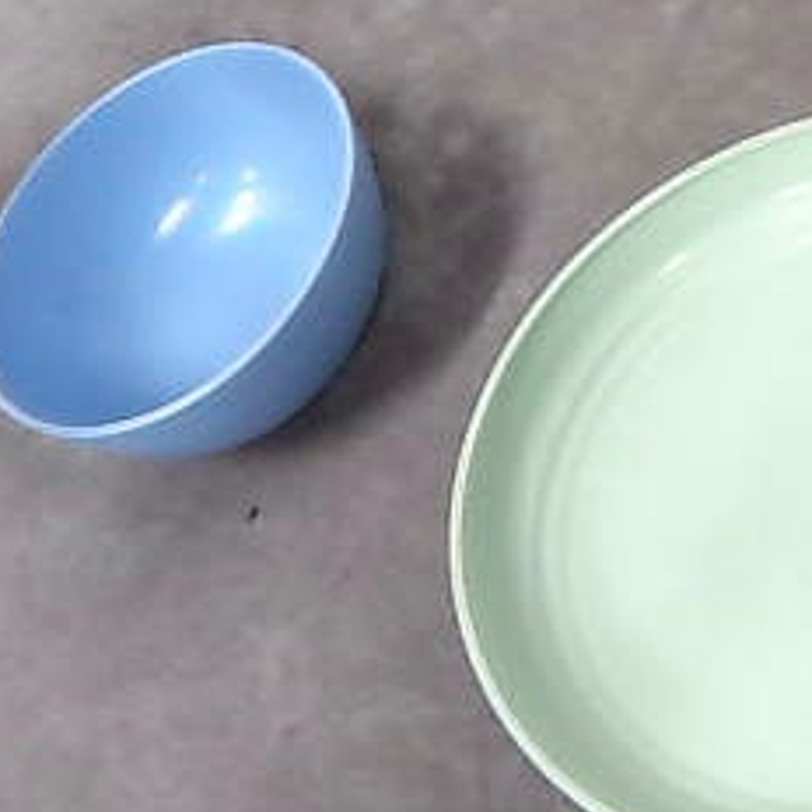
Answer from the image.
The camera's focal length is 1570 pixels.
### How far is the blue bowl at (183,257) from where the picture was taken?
51.6 cm

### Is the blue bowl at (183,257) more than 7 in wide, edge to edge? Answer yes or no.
no

